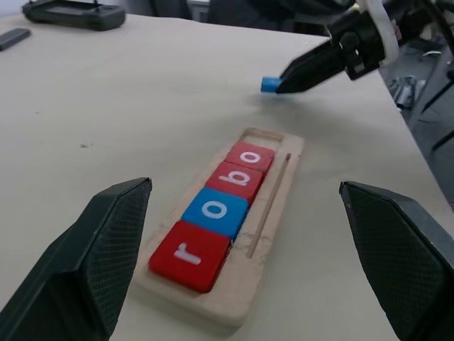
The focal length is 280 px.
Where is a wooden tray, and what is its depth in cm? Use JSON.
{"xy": [228, 303], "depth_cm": 11.5}
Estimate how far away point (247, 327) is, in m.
0.114
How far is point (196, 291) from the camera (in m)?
0.118
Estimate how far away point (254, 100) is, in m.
0.294
